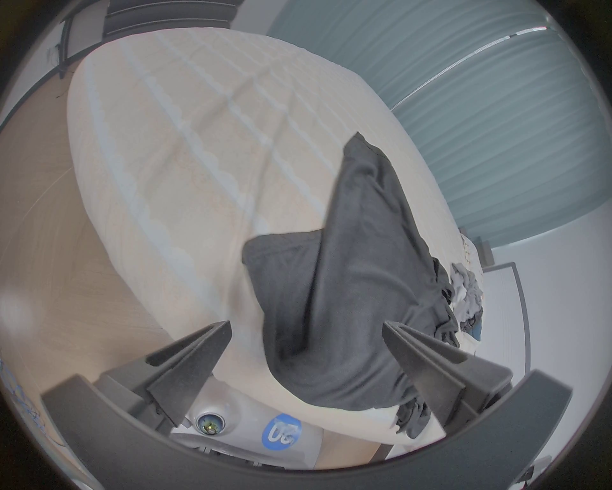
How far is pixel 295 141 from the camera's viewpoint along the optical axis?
8.02 inches

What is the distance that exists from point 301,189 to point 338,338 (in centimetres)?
16.8

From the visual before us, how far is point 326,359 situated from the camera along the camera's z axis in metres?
0.14

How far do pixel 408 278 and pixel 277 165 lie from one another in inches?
11.11

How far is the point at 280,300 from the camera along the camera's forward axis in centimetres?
13.1

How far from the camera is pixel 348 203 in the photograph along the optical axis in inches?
8.40

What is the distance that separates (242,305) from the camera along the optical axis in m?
0.12

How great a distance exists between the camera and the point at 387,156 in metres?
0.40

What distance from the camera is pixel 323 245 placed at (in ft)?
0.56

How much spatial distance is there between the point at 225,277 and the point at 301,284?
2.55 inches

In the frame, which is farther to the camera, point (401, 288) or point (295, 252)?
point (401, 288)

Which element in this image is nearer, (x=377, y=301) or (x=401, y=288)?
(x=377, y=301)

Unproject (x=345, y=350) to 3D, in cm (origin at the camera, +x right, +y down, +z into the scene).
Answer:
(4.2, 11.0, 15.0)

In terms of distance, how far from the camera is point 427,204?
53.4 centimetres

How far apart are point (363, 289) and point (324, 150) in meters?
0.21

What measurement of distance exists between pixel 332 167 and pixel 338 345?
231mm

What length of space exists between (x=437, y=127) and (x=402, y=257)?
150.9 cm

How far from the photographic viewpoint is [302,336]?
0.13 metres

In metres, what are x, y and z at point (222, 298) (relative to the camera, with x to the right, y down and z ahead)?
(-0.063, 0.041, 0.114)

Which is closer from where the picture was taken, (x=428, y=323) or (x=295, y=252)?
(x=295, y=252)

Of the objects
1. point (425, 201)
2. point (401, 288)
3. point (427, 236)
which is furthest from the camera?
point (425, 201)

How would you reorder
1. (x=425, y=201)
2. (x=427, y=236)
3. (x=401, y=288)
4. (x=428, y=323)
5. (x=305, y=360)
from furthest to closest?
(x=425, y=201) > (x=427, y=236) > (x=428, y=323) > (x=401, y=288) > (x=305, y=360)

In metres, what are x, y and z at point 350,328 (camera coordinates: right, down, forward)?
(0.049, 0.091, 0.163)
